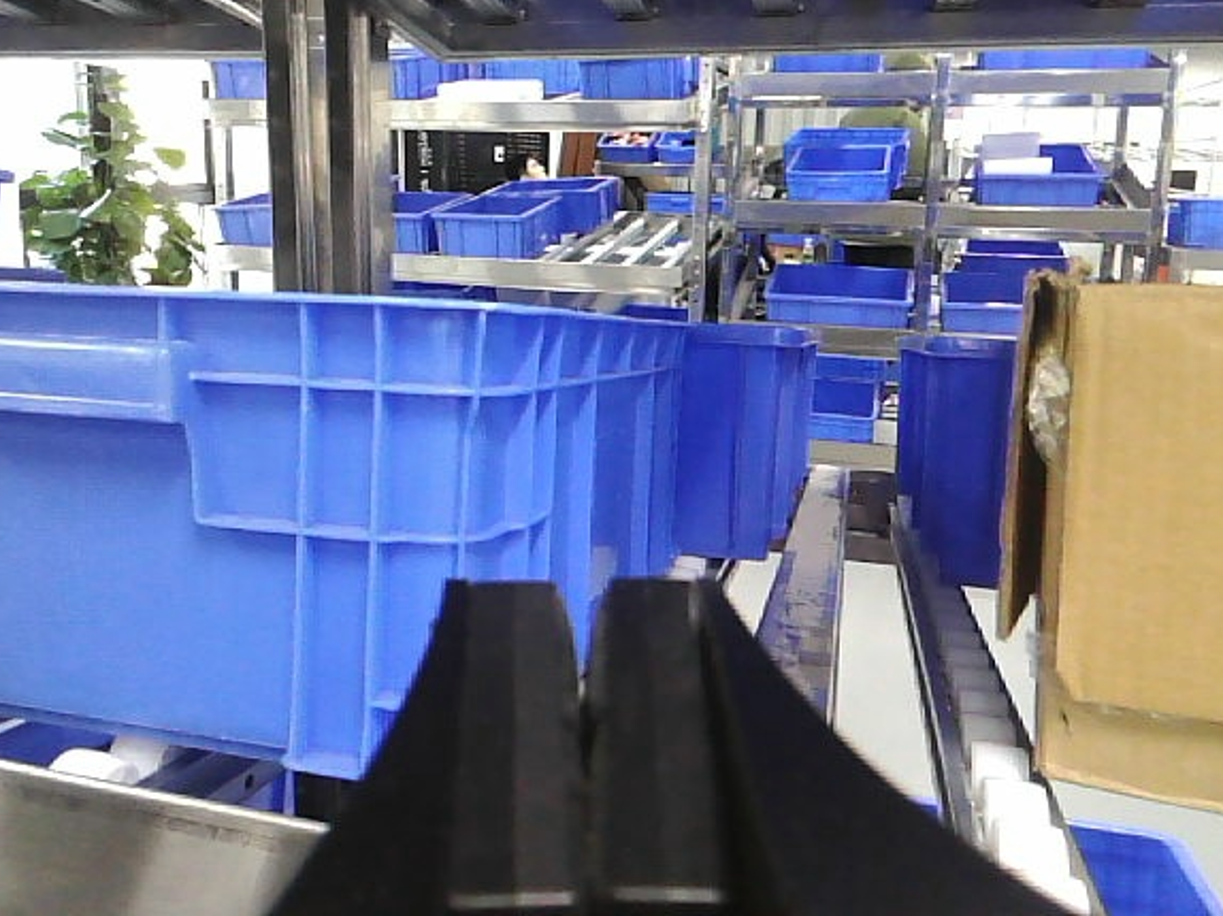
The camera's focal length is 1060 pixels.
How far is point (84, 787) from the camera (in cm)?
30.6
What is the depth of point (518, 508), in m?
0.38
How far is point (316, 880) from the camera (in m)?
0.07
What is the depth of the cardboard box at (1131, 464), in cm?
39.7
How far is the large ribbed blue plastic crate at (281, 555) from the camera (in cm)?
36.7
